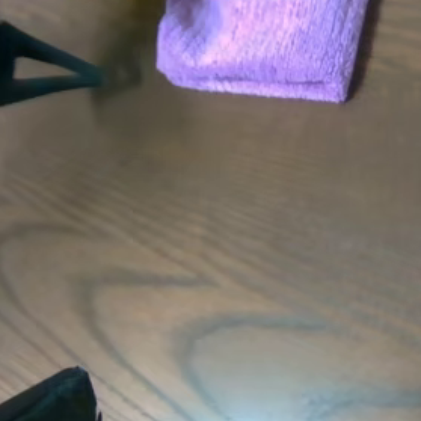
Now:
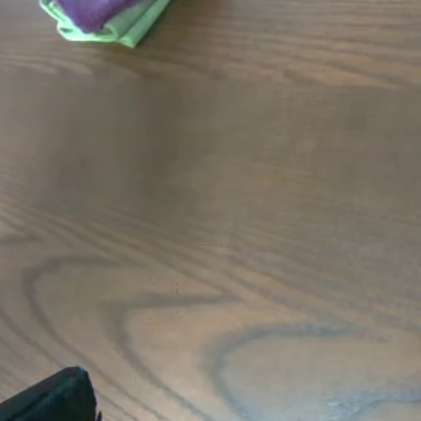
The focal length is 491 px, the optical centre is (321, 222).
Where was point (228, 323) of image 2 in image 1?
[201, 308]
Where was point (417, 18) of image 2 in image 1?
out of view
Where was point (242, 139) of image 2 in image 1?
[226, 112]
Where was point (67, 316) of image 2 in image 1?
[33, 286]
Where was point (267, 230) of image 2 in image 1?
[247, 213]
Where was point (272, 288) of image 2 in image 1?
[248, 276]
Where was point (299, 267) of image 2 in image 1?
[278, 256]
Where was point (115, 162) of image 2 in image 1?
[90, 125]
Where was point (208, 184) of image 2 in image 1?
[188, 159]
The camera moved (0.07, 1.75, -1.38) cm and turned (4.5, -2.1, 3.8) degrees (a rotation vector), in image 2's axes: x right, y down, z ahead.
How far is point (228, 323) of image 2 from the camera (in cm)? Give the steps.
Same point in image 1: (201, 308)
Lens distortion: small
With the camera's turn undone = (201, 308) rotated by (-4.5, 2.1, -3.8) degrees = (225, 355)
Disparity in y = 355 - 323 = 32 px
Pixels from centre = 355 - 222 = 133 px
Depth = (focal length × move down - pixels from centre × move ahead) / disparity = (491 × 1.75 - 133 × (-1.38)) / 32 = (859.25 - (-183.54)) / 32 = 1042.79 / 32 = 32.6 cm
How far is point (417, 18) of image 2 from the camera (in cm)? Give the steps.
Same point in image 1: out of view, so can't triangulate
Estimated depth ≈ 37.9 cm
